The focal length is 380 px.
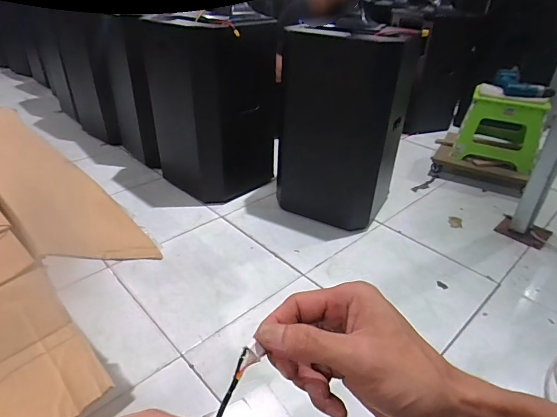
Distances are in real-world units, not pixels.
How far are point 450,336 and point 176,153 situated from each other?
102.1cm

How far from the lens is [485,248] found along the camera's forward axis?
118.1 cm

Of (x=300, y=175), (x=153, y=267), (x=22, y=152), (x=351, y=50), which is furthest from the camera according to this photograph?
(x=300, y=175)

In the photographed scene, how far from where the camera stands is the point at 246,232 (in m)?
1.226

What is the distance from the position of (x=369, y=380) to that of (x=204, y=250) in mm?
967

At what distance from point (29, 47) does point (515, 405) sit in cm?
292.6

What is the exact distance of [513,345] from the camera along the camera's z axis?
3.036 ft

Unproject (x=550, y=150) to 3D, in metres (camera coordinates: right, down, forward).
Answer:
(0.801, -0.172, 1.113)

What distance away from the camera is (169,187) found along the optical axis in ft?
4.951

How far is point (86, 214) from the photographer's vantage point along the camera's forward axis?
63.9 cm

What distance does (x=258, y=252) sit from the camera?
114.7 centimetres

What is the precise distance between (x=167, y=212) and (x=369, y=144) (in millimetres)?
710

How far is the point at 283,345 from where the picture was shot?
21.8cm

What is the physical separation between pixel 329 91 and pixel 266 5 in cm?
192.8

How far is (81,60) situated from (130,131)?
0.368 m

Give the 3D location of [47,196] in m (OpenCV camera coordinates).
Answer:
(-0.384, -0.020, 0.627)

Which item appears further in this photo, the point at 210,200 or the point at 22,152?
the point at 210,200

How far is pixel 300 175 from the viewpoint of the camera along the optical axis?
1.220m

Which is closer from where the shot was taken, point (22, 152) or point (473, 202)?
point (22, 152)

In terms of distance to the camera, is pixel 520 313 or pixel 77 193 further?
pixel 520 313

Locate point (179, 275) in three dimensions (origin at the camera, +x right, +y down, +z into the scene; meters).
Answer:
(-0.275, 0.187, 1.052)

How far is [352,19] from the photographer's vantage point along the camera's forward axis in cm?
111.4

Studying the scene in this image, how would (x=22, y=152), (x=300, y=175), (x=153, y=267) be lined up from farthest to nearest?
(x=300, y=175) > (x=153, y=267) > (x=22, y=152)
